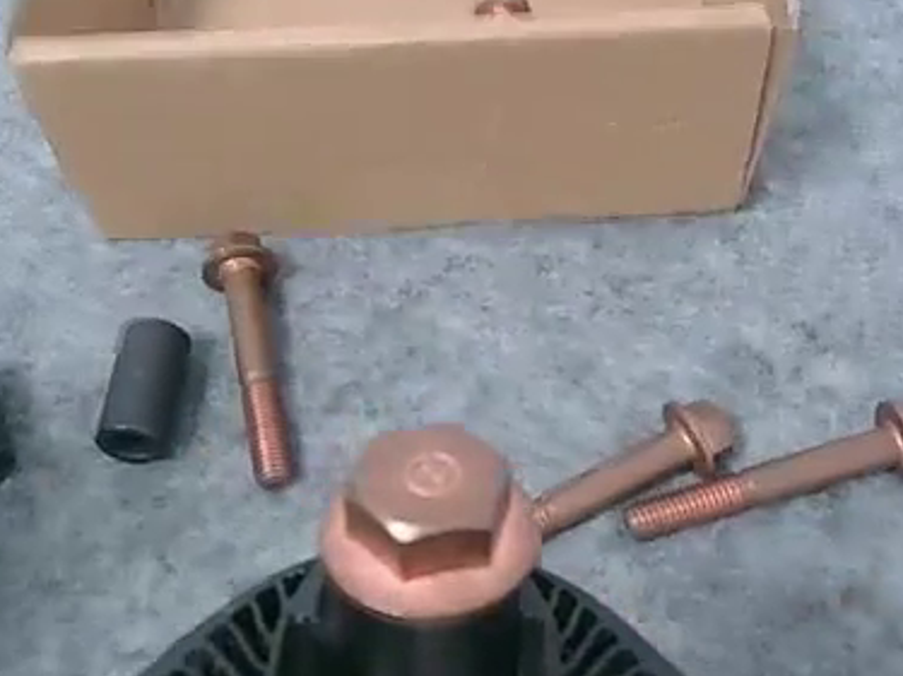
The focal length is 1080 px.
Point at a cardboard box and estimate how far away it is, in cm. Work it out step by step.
Position in the image: (254, 44)
Opposite edges: (13, 26), (793, 26)
Size in pixels = 793 − 13 = 780 px
Real size ≈ 19.8 cm
Distance from the camera = focal length × real size ÷ size in pixels = 1080 × 19.8 ÷ 780 = 27.4 cm
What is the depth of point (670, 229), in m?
0.31
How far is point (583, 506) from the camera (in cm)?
25.3
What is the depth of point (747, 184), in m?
0.30
